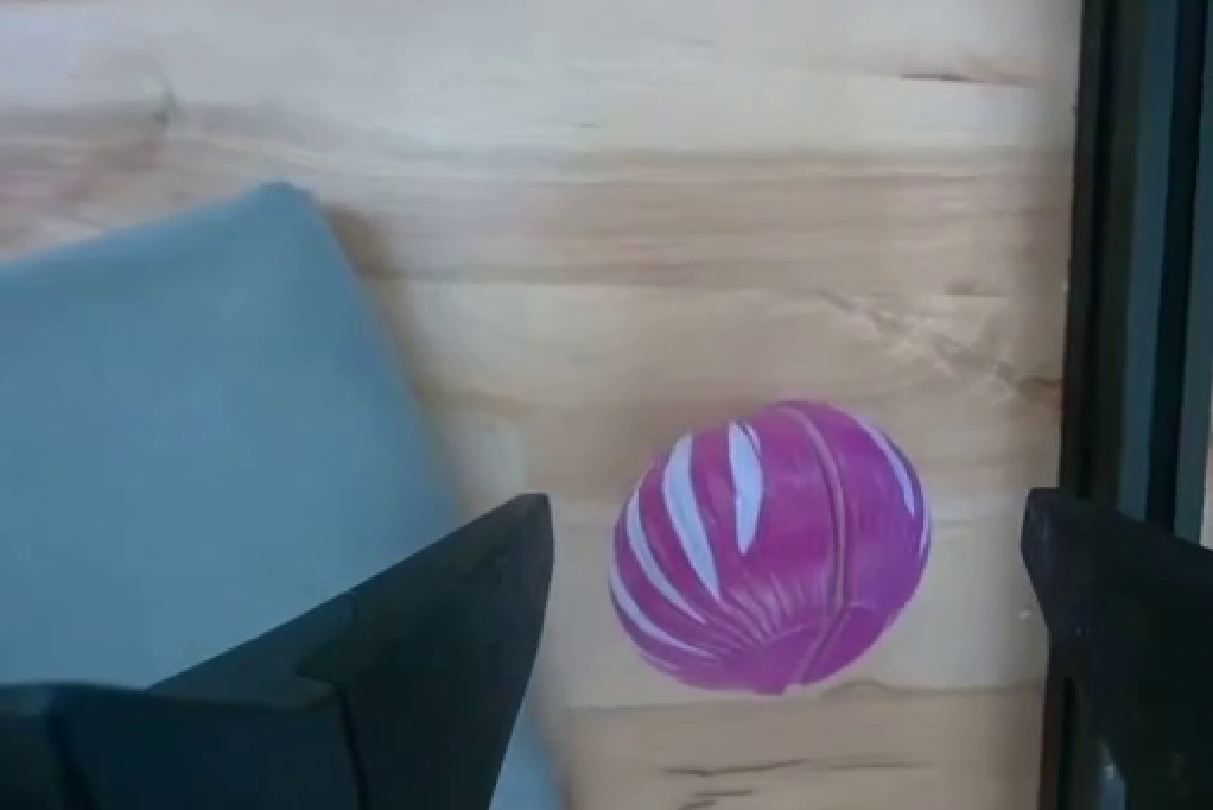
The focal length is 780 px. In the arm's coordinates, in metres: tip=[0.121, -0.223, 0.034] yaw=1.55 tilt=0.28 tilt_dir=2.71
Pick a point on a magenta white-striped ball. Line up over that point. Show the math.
Magenta white-striped ball: at (775, 523)
Spot straight below the gripper: (782, 506)
Offset right in the picture ≈ -0.001 m
Offset up in the picture ≈ -0.003 m
Picture right, in the arm's axes = (cos(yaw), sin(yaw)) = (cos(1.55), sin(1.55)) = (0.021, 1.000)
Picture up, in the arm's axes = (-sin(yaw), cos(yaw)) = (-1.000, 0.021)
Move = offset right * picture right + offset up * picture up = -0.001 * (0.021, 1.000) + (-0.003) * (-1.000, 0.021) = (0.003, -0.001) m
New position = tip + move = (0.121, -0.223) + (0.003, -0.001) = (0.124, -0.224) m
Length of the move = sqrt(0.003^2 + (-0.001)^2) = 0.003 m
Lined up before moving (within 0.02 m)? 0.003 < 0.02, so yes
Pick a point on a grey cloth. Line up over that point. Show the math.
Grey cloth: at (200, 469)
Spot straight below the gripper: (782, 506)
Offset right in the picture ≈ -0.092 m
Offset up in the picture ≈ 0.003 m
Picture right, in the arm's axes = (cos(yaw), sin(yaw)) = (cos(1.55), sin(1.55)) = (0.021, 1.000)
Picture up, in the arm's axes = (-sin(yaw), cos(yaw)) = (-1.000, 0.021)
Move = offset right * picture right + offset up * picture up = -0.092 * (0.021, 1.000) + 0.003 * (-1.000, 0.021) = (-0.005, -0.092) m
New position = tip + move = (0.121, -0.223) + (-0.005, -0.092) = (0.116, -0.315) m
Length of the move = sqrt((-0.005)^2 + (-0.092)^2) = 0.092 m
Lined up before moving (within 0.02 m)? 0.092 >= 0.02, so no
